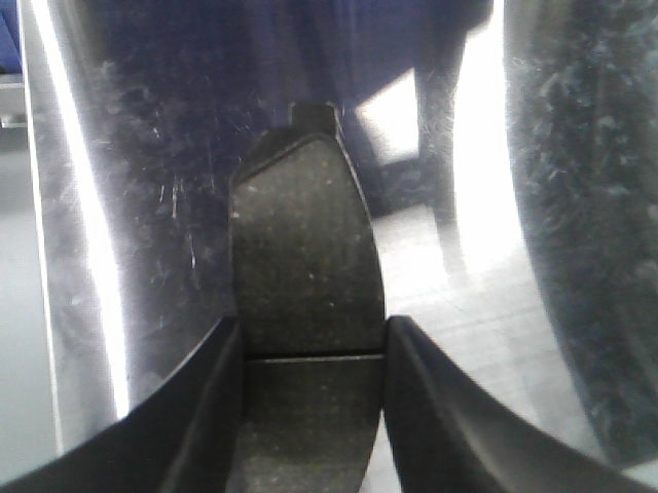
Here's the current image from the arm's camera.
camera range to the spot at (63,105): 27.7 cm
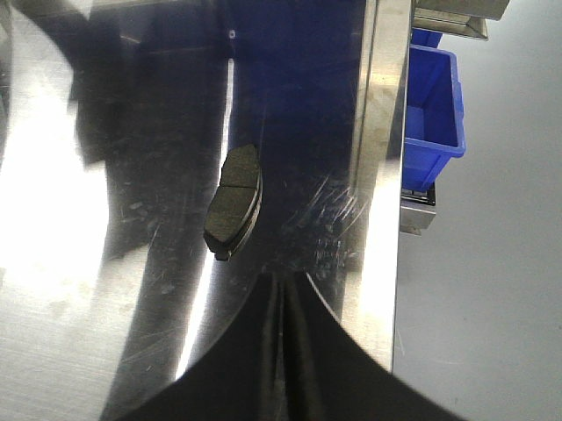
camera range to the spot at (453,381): 102.0 cm
